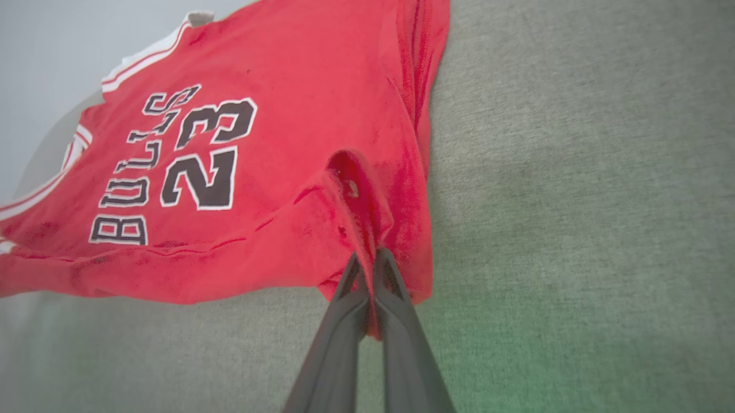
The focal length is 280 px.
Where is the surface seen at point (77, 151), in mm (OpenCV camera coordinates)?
(-324, -85, 302)

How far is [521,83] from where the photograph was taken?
14.4 cm

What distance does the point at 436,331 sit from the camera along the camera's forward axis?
12.6 cm

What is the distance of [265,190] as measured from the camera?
0.586 ft

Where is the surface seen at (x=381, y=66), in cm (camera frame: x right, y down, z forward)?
(0.8, -10.0, 17.4)

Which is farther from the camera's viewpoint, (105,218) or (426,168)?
(105,218)

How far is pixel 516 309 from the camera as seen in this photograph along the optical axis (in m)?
0.118

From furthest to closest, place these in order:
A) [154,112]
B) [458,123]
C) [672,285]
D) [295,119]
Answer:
[154,112] → [295,119] → [458,123] → [672,285]

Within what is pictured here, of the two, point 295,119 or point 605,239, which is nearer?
point 605,239

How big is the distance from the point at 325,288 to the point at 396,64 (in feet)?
0.410

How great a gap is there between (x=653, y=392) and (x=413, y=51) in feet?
0.618

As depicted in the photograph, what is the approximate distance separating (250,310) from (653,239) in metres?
0.193

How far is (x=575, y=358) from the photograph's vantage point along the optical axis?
4.23 inches

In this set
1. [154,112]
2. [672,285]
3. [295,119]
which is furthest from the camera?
[154,112]

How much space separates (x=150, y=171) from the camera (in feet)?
0.753

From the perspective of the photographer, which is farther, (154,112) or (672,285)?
(154,112)

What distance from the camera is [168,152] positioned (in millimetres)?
228

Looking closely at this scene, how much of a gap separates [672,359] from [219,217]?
0.232 m

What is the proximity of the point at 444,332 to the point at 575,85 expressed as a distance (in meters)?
0.134

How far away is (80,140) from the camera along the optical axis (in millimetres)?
305

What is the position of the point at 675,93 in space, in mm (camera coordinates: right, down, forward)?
(137, -60, 119)

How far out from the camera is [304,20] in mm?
216

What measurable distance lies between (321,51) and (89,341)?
27.9 cm
